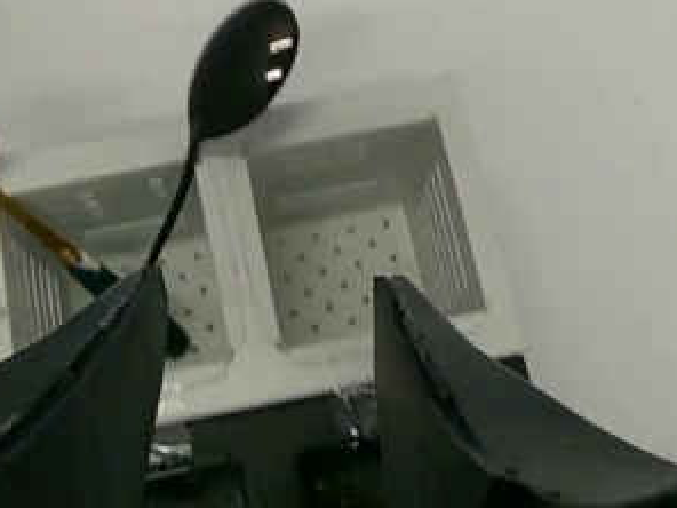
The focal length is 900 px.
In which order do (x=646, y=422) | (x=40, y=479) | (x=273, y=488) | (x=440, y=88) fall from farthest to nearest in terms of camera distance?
(x=646, y=422), (x=440, y=88), (x=273, y=488), (x=40, y=479)

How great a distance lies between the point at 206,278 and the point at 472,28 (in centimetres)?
20.3

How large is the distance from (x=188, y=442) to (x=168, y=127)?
0.373ft

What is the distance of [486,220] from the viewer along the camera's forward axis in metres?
0.329

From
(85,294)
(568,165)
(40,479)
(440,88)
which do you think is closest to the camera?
(40,479)

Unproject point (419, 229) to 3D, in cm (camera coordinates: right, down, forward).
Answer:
(3.6, -1.1, 40.9)

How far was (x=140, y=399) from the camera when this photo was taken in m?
0.123

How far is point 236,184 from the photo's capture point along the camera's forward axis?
325mm

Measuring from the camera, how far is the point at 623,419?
443 millimetres

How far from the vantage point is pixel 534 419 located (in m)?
0.088

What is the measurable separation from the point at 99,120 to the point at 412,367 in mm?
395

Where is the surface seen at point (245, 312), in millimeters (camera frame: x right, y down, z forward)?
(-33, 20, 315)

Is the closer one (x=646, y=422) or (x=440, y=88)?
(x=440, y=88)

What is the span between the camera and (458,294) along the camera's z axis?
0.356 m

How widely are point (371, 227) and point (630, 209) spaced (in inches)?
5.53

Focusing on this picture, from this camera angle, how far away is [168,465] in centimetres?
30.3

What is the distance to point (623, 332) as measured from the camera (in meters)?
0.454

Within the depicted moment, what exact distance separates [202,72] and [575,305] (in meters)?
0.239

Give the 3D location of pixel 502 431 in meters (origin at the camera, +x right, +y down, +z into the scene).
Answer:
(0.015, 0.016, 0.084)

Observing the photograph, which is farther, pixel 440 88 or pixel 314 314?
pixel 314 314

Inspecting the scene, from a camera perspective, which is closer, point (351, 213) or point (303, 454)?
point (303, 454)

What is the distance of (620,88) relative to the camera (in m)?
0.486

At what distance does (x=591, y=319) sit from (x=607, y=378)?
0.030 metres
